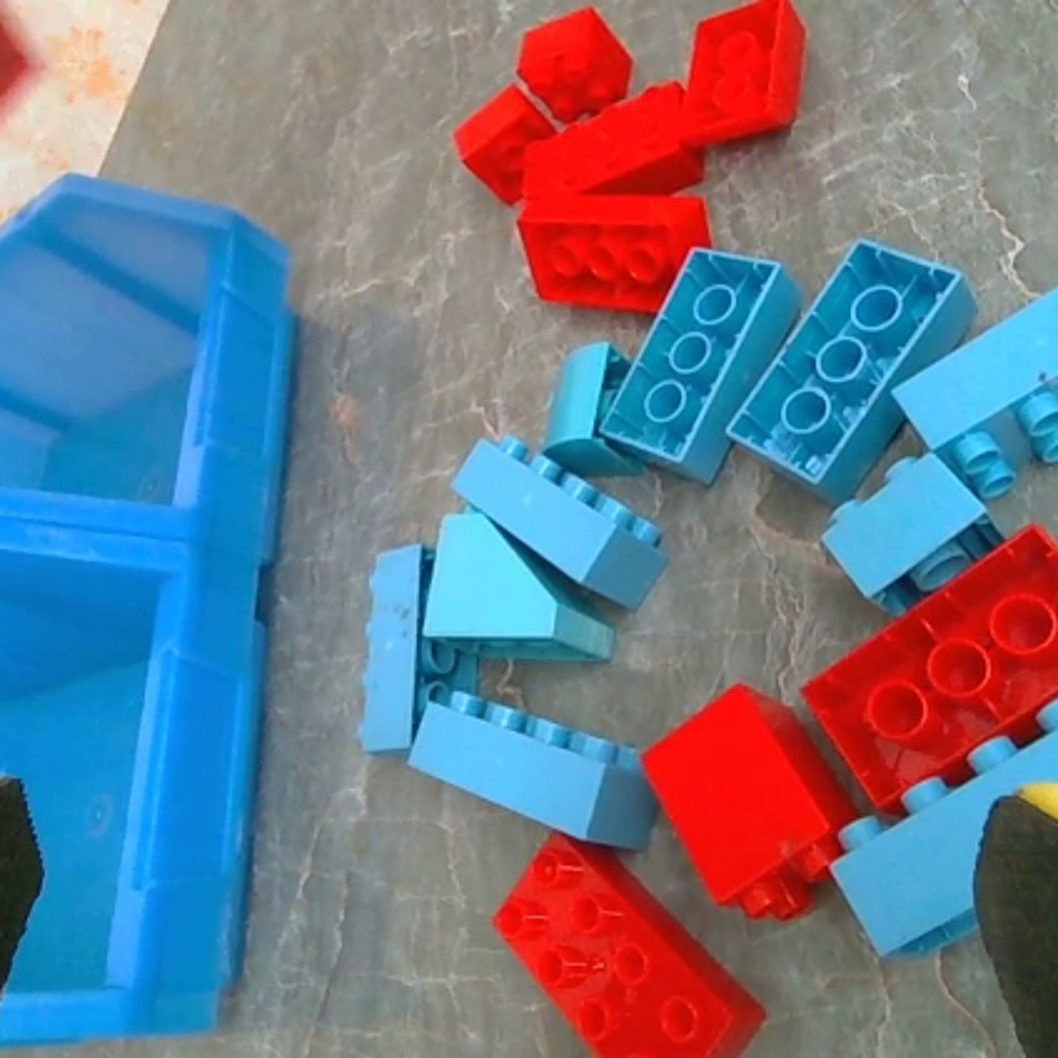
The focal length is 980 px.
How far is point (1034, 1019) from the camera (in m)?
0.085
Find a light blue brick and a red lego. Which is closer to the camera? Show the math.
Light blue brick: pixel (732, 308), depth ≈ 28.2 cm
Red lego: pixel (632, 981), depth ≈ 22.9 cm
Comparison: 22.9 < 28.2
Closer: red lego
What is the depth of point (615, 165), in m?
0.338
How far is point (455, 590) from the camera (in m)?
0.294
